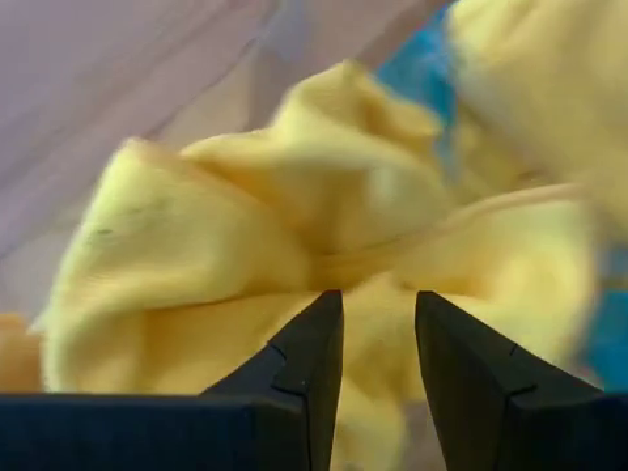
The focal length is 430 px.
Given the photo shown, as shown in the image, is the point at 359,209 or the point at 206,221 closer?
the point at 206,221

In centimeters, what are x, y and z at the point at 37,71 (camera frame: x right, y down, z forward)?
(-14.1, -8.4, 22.7)

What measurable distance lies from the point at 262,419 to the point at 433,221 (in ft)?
0.445

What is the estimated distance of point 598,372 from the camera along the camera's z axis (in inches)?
10.04

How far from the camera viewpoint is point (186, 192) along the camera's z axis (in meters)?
0.136

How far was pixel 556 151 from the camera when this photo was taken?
210 mm

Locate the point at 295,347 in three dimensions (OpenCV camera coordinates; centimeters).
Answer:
(-0.3, 1.9, 7.3)

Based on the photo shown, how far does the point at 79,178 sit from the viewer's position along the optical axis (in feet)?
0.743

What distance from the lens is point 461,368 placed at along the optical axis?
7.2cm

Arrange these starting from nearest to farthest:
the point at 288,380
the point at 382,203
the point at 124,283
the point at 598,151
1. the point at 288,380
2. the point at 124,283
3. the point at 382,203
4. the point at 598,151

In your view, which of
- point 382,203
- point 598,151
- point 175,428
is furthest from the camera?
point 598,151

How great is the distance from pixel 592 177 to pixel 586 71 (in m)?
0.054

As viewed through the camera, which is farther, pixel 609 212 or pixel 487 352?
pixel 609 212

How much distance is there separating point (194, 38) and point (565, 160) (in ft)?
0.690

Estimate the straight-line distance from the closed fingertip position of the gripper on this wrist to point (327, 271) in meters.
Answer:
0.073

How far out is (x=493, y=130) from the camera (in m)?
0.232

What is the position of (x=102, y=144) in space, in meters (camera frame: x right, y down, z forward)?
(-0.110, -0.047, 0.229)

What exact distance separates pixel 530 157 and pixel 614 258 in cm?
8.7

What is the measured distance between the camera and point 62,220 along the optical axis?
0.224 m

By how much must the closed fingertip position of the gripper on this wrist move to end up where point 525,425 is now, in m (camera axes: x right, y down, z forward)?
(0.009, 0.004, -0.056)

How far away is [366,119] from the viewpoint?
166 millimetres

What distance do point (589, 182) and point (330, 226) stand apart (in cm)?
14.4

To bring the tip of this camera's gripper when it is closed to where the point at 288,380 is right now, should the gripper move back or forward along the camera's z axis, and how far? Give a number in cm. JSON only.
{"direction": "back", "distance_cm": 4.6}

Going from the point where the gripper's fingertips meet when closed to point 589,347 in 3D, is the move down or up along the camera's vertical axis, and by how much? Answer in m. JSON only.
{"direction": "down", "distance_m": 0.051}

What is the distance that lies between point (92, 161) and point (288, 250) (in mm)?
129

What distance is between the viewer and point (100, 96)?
23.1 cm

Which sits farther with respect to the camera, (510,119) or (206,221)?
(510,119)
